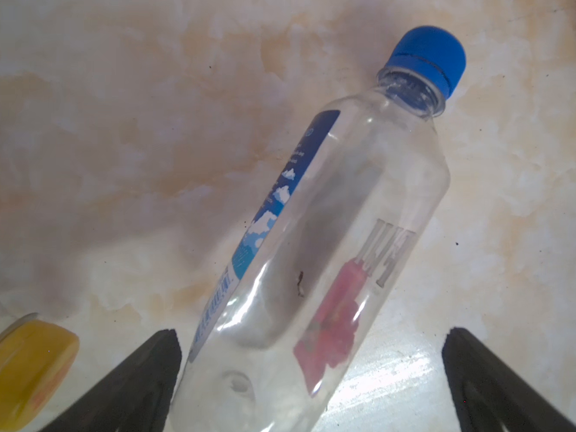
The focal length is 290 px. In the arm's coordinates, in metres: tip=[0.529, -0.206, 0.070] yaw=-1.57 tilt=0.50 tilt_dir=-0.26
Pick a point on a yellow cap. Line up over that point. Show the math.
Yellow cap: at (19, 377)
Spot straight below the gripper: (293, 292)
Offset right in the picture ≈ -0.092 m
Offset up in the picture ≈ -0.008 m
Picture right, in the arm's axes = (cos(yaw), sin(yaw)) = (cos(-1.57), sin(-1.57)) = (0.001, -1.000)
Picture up, in the arm's axes = (-sin(yaw), cos(yaw)) = (1.000, 0.001)
Move = offset right × picture right + offset up × picture up = -0.092 × (0.001, -1.000) + (-0.008) × (1.000, 0.001) = (-0.008, 0.092) m
New position = tip + move = (0.529, -0.206) + (-0.008, 0.092) = (0.521, -0.114) m
Distance to move = √((-0.008)² + 0.092²) = 0.092 m
Lined up already (within 0.02 m)? 0.092 ≥ 0.02, so no
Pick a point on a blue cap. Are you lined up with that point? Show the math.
Blue cap: at (429, 56)
Spot straight below the gripper: (293, 292)
Offset right in the picture ≈ 0.052 m
Offset up in the picture ≈ 0.099 m
Picture right, in the arm's axes = (cos(yaw), sin(yaw)) = (cos(-1.57), sin(-1.57)) = (0.001, -1.000)
Picture up, in the arm's axes = (-sin(yaw), cos(yaw)) = (1.000, 0.001)
Move = offset right × picture right + offset up × picture up = 0.052 × (0.001, -1.000) + 0.099 × (1.000, 0.001) = (0.099, -0.052) m
New position = tip + move = (0.529, -0.206) + (0.099, -0.052) = (0.628, -0.258) m
Distance to move = √(0.099² + (-0.052)²) = 0.112 m
Lined up (within 0.02 m)? 0.112 ≥ 0.02, so no
